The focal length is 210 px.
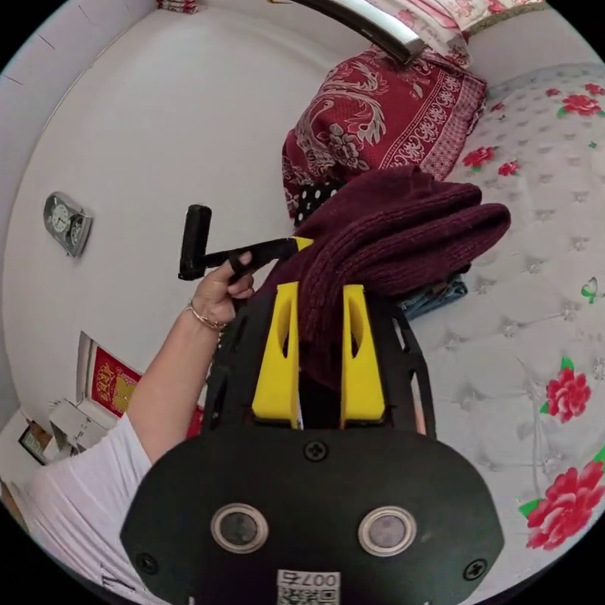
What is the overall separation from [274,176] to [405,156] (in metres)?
0.687

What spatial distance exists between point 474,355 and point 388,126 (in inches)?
30.42

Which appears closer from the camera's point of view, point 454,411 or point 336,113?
point 454,411

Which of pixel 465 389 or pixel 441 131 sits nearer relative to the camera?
pixel 465 389

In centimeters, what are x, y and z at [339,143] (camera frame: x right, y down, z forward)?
(12.7, -54.2, 57.9)

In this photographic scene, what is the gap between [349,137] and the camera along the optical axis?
0.547 metres

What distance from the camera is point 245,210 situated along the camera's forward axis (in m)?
1.020

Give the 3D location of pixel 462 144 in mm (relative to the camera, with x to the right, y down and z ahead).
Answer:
(675, -654, 553)

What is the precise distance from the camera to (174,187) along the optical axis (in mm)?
894

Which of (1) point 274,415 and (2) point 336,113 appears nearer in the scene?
(1) point 274,415

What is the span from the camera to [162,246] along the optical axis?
0.975 m

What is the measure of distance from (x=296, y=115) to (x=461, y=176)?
3.066 feet

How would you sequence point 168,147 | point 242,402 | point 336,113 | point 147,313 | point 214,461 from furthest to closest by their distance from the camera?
point 147,313 → point 168,147 → point 336,113 → point 242,402 → point 214,461

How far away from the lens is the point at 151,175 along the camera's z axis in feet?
2.743

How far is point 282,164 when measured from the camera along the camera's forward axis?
962mm

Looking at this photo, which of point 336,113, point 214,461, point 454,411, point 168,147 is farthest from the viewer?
point 168,147

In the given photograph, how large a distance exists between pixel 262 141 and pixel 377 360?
4.088 feet

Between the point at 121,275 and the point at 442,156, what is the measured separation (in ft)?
5.672

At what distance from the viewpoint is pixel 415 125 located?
1.790 feet

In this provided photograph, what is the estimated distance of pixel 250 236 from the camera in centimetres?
106.6

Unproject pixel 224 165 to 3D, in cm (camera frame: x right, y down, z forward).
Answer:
(-42.3, -71.9, 91.7)

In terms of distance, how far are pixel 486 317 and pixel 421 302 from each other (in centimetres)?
15.4

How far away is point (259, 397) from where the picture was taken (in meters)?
0.065
